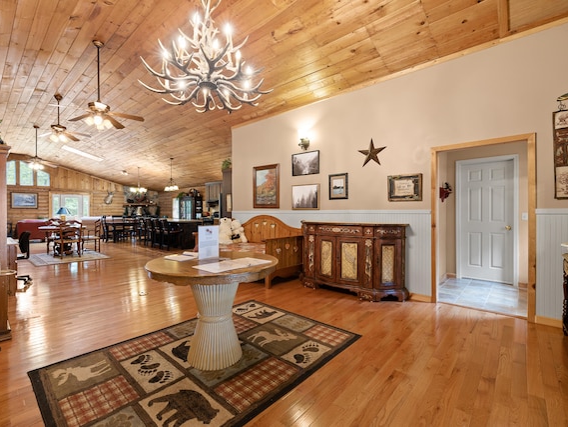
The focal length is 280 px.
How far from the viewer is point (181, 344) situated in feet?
7.92

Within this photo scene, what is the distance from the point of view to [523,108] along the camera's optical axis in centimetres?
310

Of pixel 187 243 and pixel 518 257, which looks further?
pixel 187 243

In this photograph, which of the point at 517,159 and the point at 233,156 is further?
the point at 233,156

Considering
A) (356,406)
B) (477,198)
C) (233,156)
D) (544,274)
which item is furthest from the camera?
(233,156)

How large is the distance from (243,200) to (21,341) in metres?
4.16

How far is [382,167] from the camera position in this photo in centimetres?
407

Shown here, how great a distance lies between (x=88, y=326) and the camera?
278cm

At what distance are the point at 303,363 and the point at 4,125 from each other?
9850 millimetres

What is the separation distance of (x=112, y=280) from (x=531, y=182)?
5993mm

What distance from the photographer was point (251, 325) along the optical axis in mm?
2839

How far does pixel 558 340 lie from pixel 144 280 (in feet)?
17.4

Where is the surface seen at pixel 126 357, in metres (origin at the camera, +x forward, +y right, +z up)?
(2.18, -1.27, -1.16)

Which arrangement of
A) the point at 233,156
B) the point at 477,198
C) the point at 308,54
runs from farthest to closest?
the point at 233,156 → the point at 477,198 → the point at 308,54

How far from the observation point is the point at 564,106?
9.51 feet

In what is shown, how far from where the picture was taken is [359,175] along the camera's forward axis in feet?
14.1

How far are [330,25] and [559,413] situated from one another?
384 centimetres

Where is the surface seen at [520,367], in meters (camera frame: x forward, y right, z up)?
(2.16, 1.78, -1.16)

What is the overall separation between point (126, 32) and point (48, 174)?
1228cm

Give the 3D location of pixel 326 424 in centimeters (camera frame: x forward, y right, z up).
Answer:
(155, 24, -117)

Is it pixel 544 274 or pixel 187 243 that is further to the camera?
pixel 187 243

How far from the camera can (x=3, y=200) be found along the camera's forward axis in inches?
102

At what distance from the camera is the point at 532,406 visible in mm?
1733
